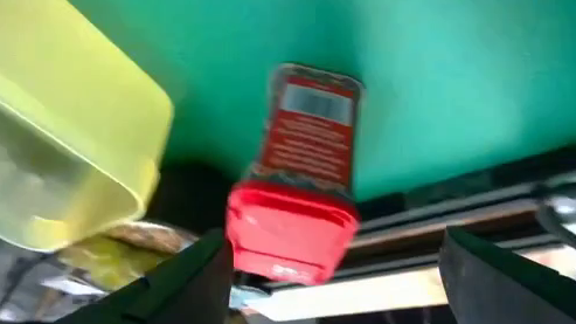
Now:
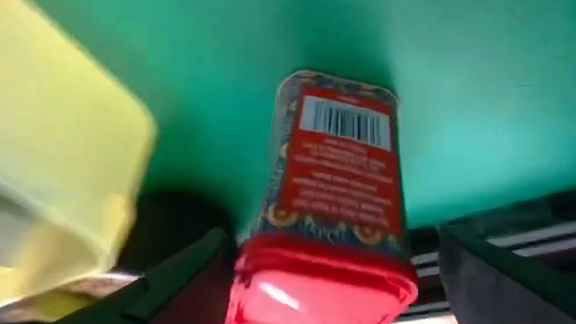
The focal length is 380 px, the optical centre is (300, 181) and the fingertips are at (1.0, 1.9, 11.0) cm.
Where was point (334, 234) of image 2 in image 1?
[298, 182]
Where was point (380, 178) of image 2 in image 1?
[338, 145]
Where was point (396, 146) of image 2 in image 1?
[355, 123]
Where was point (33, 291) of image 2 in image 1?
[84, 235]
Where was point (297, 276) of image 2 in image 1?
[271, 210]
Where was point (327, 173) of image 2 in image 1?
[299, 141]
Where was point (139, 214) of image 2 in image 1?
[161, 179]
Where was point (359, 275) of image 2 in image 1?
[313, 210]
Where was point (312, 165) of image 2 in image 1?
[288, 135]
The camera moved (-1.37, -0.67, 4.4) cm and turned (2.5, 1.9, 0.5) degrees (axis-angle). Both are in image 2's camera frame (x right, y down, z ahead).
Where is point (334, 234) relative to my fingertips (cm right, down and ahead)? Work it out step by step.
Match in image 1: (298, 182)
Lens distortion: small
With the camera's turn undone = (298, 182) rotated by (-2.5, -1.9, -0.5) degrees = (285, 199)
Shift in x = 285 - 334 = -49 px
Pixels from centre = 285 - 300 = -15 px
Depth = (focal length * move right - pixels from centre * move ahead) / shift = (380 * (-1.37) - (-15) * 4.4) / (-49) = (-520.6 - (-66)) / (-49) = -454.6 / (-49) = 9.3 cm
Right of the camera = (x - centre x) * depth / focal length = (334 - 300) * 9.3 / 380 = 0.8 cm
Down from the camera = (y - centre y) * depth / focal length = (234 - 181) * 9.3 / 380 = 1.3 cm
Offset = (right, down, depth) - fingertips = (0.8, 1.3, 9.3) - (1.0, 1.9, 11.0) = (-0.2, -0.6, -1.7) cm
Is that point where the fingertips would close? maybe
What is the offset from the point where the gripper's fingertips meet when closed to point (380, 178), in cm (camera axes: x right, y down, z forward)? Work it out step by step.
Match in image 1: (338, 145)
Lens distortion: small
With the camera's turn undone = (338, 145) rotated by (-2.5, -1.9, -0.5) degrees = (325, 161)
Shift in x = 325 - 380 = -55 px
Pixels from centre = 325 - 300 = 25 px
Depth = (focal length * move right - pixels from centre * move ahead) / shift = (380 * (-1.37) - 25 * 4.4) / (-55) = (-520.6 - 110) / (-55) = -630.6 / (-55) = 11.5 cm
Right of the camera = (x - centre x) * depth / focal length = (380 - 300) * 11.5 / 380 = 2.4 cm
Down from the camera = (y - centre y) * depth / focal length = (178 - 181) * 11.5 / 380 = -0.1 cm
Offset = (right, down, depth) - fingertips = (2.4, -0.1, 11.5) - (1.0, 1.9, 11.0) = (1.4, -2.0, 0.5) cm
Is that point where the fingertips would close? maybe
